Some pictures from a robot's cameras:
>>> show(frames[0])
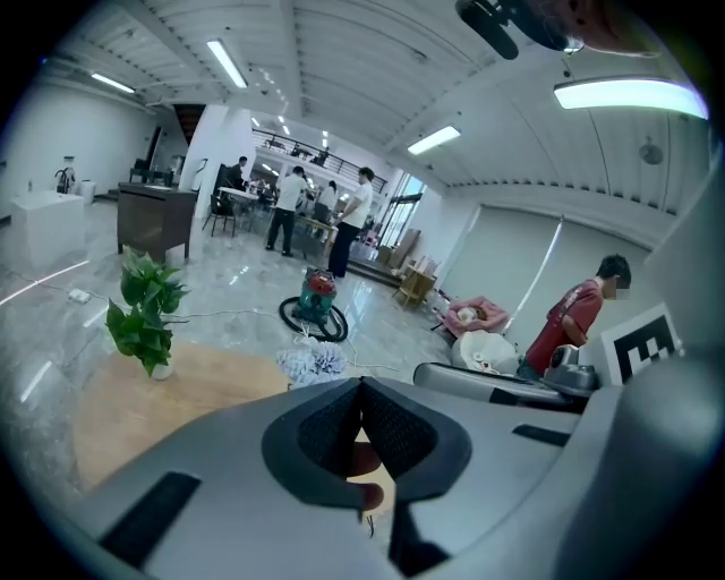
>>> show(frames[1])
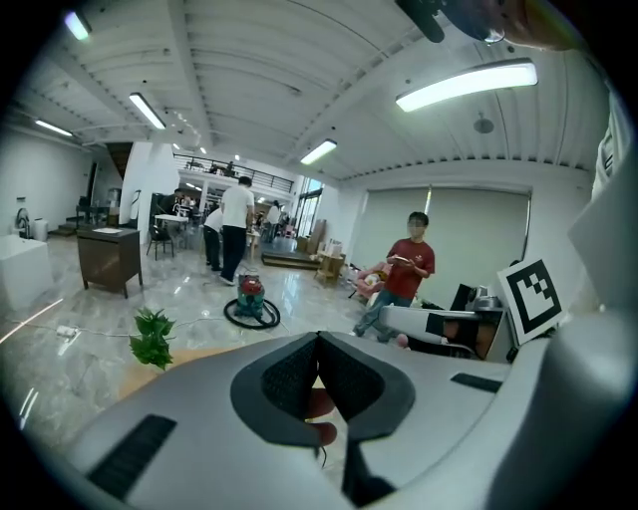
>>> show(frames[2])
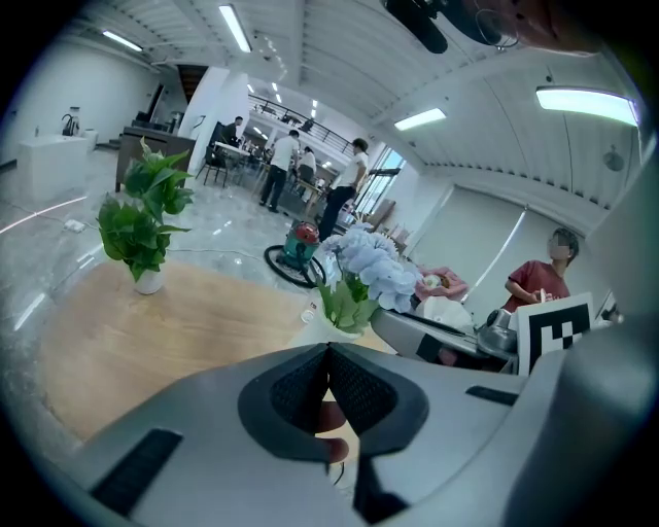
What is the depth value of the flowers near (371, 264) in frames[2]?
Approximately 0.17 meters.
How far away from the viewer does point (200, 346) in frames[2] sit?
Approximately 0.26 meters.
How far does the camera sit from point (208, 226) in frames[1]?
Approximately 2.37 meters.
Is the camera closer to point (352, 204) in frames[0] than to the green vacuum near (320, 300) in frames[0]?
No.
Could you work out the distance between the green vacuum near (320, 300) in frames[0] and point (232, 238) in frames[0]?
Approximately 2.43 meters.
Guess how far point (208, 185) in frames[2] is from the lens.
Approximately 2.26 meters.
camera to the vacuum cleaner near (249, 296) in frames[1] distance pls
Approximately 1.58 meters.
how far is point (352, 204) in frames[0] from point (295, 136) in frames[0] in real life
Approximately 5.10 meters.
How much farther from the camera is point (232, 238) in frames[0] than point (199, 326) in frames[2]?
2.28 meters.
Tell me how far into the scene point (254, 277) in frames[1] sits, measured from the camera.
Approximately 1.77 meters.
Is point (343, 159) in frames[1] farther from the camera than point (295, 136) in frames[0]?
No.
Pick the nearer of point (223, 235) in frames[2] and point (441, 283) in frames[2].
Point (223, 235) in frames[2].
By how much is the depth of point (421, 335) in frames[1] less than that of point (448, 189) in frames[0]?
3.42 meters.
